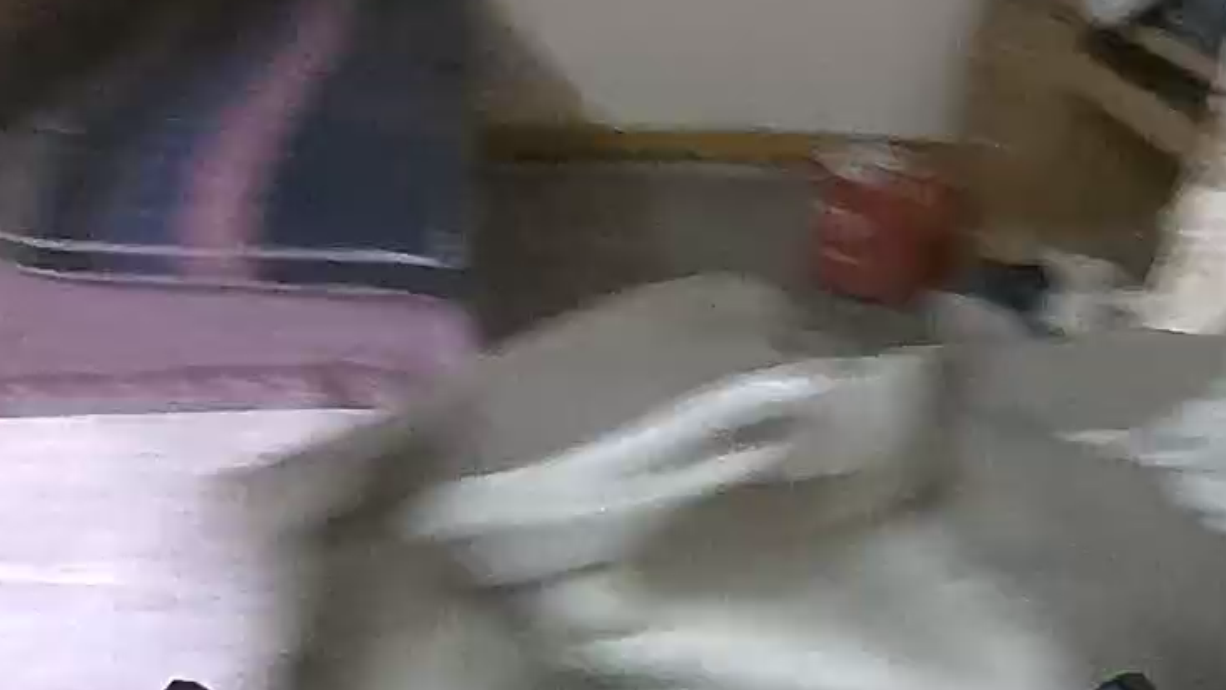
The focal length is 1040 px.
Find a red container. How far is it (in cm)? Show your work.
Position in the image: (884, 202)
Endpoints: (880, 303), (887, 147)
Size in the image = √((887 − 880)² + (303 − 147)²) = 156 px
Real size ≈ 32.9 cm
Distance from the camera = focal length × real size / size in the image = 1040 × 32.9 / 156 = 219.3 cm
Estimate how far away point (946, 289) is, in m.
2.147
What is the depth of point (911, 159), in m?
2.150
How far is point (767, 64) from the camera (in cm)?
257.6
